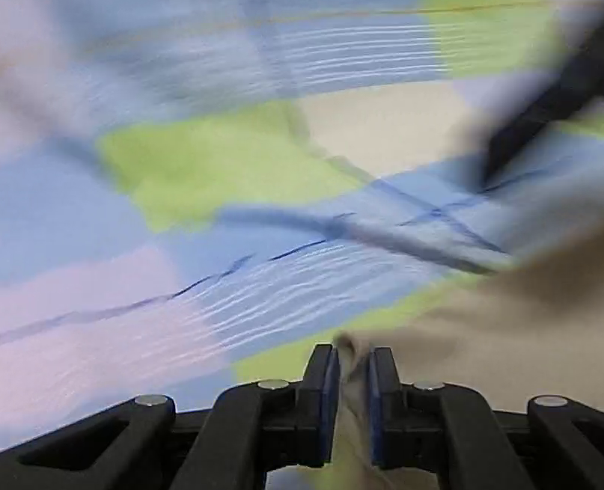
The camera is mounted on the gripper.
is the checked bed sheet @ (208, 57) more distant from the lens than the surface at (185, 307)
yes

How much distance lies between the checked bed sheet @ (208, 57) and the surface at (415, 138), point to point in inches?
7.2 inches

Say whether the surface at (191, 28) is located less than 24 inches from the camera that shot this.
yes

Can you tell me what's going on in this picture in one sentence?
A black two-fingered gripper has a fold of beige fabric between its fingertips, above a cloth patterned in blue, green, pink and beige, with a blurry dark object at the upper right.

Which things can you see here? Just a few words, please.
Patterned cloth, beige fabric, black gripper, blurry dark object

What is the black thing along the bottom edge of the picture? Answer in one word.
Gripper

Can you measure the surface at (216, 316) to the surface at (234, 120) in inches?
9.3 inches

